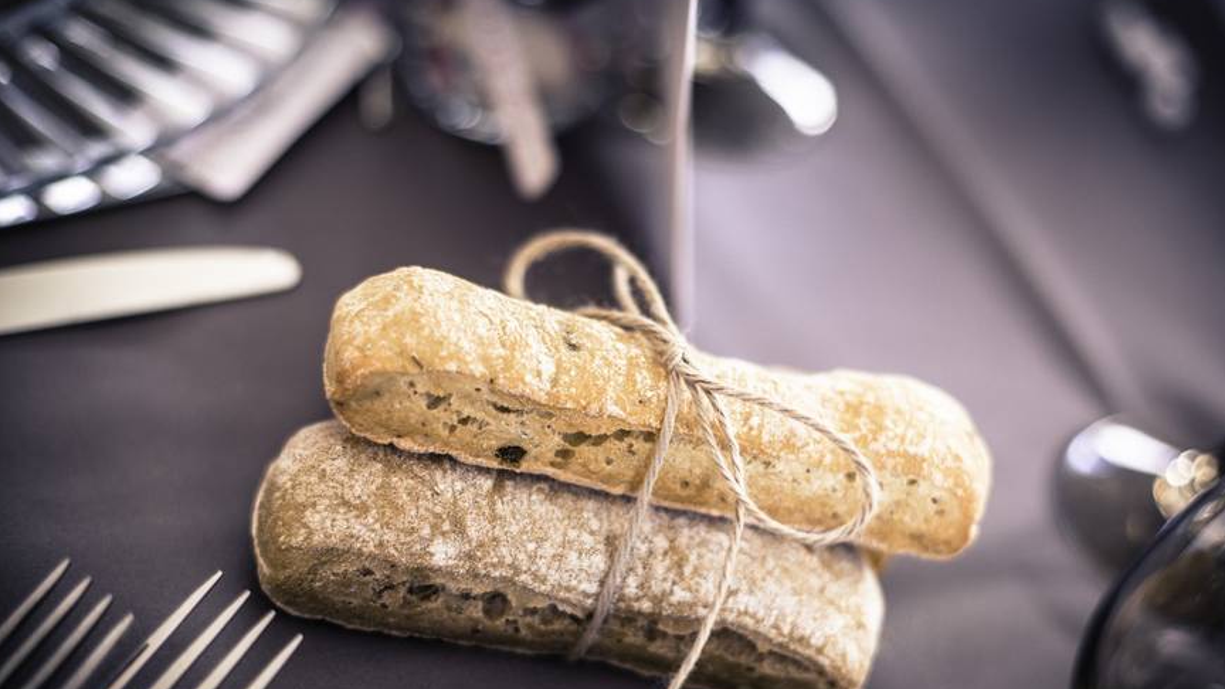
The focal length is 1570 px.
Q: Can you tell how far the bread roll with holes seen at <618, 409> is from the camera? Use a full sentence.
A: The distance between the lens and the bread roll with holes seen at <618, 409> is 30.8 centimeters.
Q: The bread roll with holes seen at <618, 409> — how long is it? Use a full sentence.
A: Along its longest axis, the bread roll with holes seen at <618, 409> measures 13.4 centimeters.
